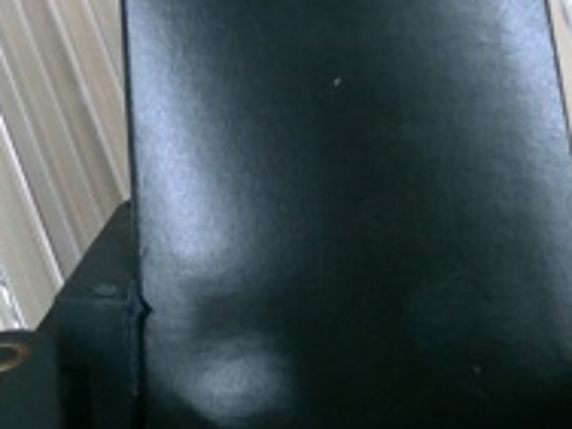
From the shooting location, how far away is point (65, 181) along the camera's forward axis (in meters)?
0.215

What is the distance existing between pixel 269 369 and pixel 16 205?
164mm

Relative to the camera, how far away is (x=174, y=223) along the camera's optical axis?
0.243 feet

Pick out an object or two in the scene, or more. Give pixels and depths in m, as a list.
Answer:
- box (342,138): 0.075 m

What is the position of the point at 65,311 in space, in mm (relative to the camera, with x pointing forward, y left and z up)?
(73, 24, -11)

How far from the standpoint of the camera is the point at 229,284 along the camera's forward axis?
0.073 meters

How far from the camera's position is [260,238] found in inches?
2.89

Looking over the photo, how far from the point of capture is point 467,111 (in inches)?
2.98

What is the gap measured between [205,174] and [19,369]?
28 millimetres

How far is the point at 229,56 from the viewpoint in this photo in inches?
3.01

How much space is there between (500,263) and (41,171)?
175 mm

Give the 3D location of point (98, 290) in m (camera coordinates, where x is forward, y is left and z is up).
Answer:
(0.074, 0.021, -0.008)

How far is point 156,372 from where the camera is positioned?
0.072 metres

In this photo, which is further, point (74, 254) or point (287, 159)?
point (74, 254)

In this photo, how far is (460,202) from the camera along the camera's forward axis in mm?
74

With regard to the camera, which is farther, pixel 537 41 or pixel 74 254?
pixel 74 254
